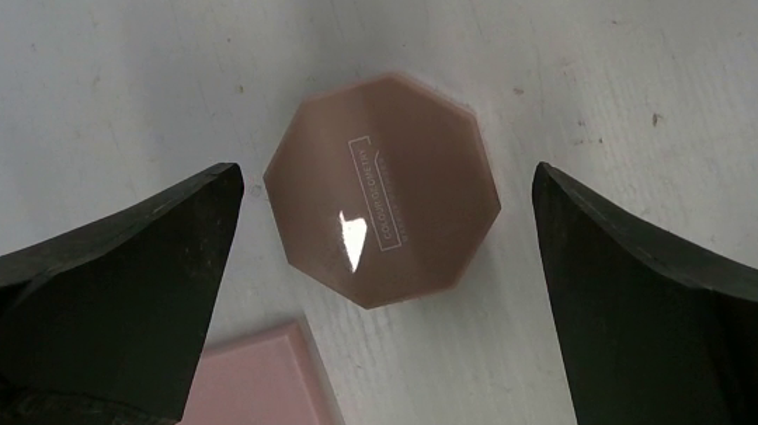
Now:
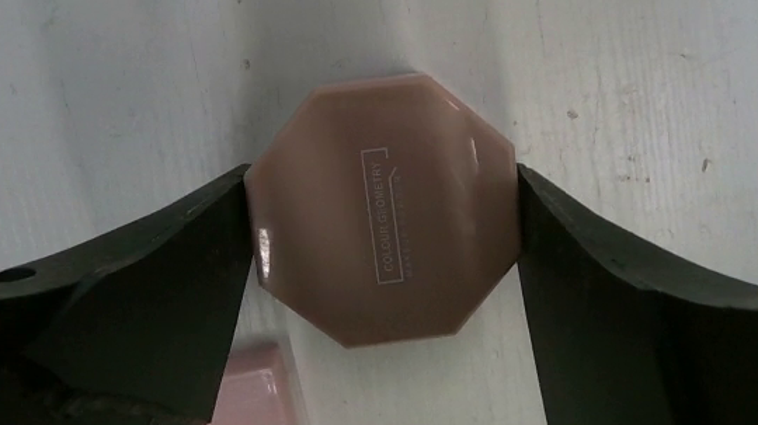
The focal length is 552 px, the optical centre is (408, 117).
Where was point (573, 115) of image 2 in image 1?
[519, 92]
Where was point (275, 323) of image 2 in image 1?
[292, 301]
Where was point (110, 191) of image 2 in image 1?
hidden
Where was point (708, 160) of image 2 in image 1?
[657, 115]
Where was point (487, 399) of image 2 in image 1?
[484, 356]
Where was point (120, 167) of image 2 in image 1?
[159, 184]
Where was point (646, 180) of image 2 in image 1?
[599, 141]
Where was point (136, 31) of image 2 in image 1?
[157, 76]
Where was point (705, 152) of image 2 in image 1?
[653, 107]
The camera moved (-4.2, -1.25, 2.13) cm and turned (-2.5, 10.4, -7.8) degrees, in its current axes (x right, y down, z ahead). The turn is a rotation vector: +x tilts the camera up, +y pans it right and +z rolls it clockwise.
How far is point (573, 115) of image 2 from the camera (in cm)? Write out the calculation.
Same point in image 1: (519, 92)
Lens distortion: small
Without the rotation = (519, 92) rotated by (2.5, -10.4, 7.8) degrees = (422, 77)
Parallax in x = 422 - 573 = -151 px
Pixels from centre = 422 - 408 = 14 px
Depth = (focal length * move right - pixels from centre * move ahead) / parallax = (552 * (-4.2) - 14 * 2.13) / (-151) = (-2318.4 - 29.82) / (-151) = -2348.22 / (-151) = 15.6 cm
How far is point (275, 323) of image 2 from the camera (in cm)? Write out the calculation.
Same point in image 1: (292, 301)
Lens distortion: small
Without the rotation = (292, 301) rotated by (2.5, -10.4, 7.8) degrees = (160, 260)
Parallax in x = 160 - 275 = -115 px
Pixels from centre = 160 - 408 = -248 px
Depth = (focal length * move right - pixels from centre * move ahead) / parallax = (552 * (-4.2) - (-248) * 2.13) / (-115) = (-2318.4 - (-528.24)) / (-115) = -1790.16 / (-115) = 15.6 cm
